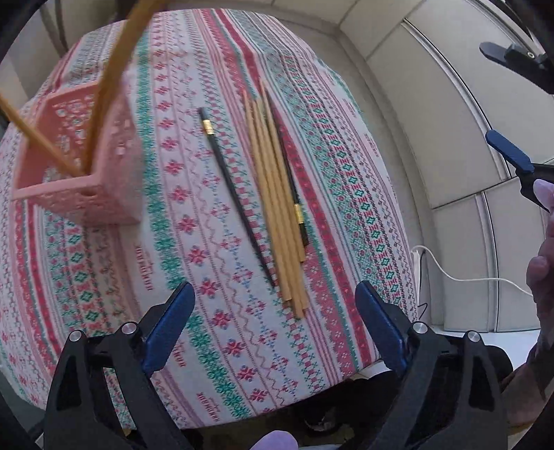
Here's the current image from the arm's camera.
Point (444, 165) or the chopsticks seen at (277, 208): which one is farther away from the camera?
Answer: point (444, 165)
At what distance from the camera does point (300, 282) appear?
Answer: approximately 19.2 centimeters
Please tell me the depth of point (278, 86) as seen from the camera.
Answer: approximately 25.0 centimeters
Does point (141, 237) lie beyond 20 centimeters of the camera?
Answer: nope
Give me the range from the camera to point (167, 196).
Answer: approximately 17.4 centimeters
